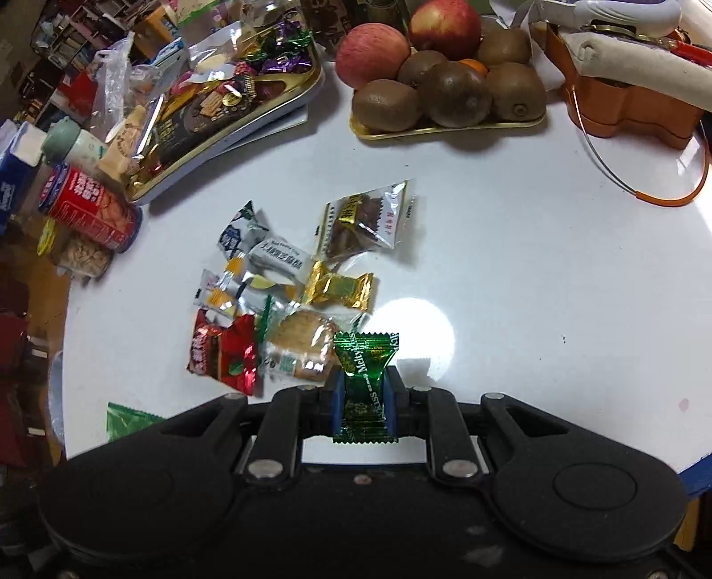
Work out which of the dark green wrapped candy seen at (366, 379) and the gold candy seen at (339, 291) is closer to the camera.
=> The dark green wrapped candy.
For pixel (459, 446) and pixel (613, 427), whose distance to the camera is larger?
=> Pixel (613, 427).
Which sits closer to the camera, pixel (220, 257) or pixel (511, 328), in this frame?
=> Pixel (511, 328).
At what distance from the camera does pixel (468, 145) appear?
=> 26.5 cm.
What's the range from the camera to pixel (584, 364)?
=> 19.0 cm.
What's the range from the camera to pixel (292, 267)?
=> 25.6 cm.
